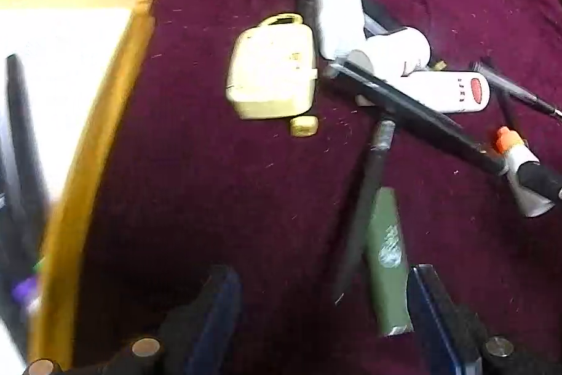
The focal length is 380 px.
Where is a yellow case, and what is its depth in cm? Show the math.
Location: (271, 69)
Edge pixels: (229, 66), (315, 66)
Apparent size = 315 - 229 = 86 px
Real size ≈ 5.1 cm
Depth = focal length · real size / apparent size = 380 · 5.1 / 86 = 22.5 cm
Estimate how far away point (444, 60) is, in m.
0.310
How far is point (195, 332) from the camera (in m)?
0.080
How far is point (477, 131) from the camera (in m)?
0.277
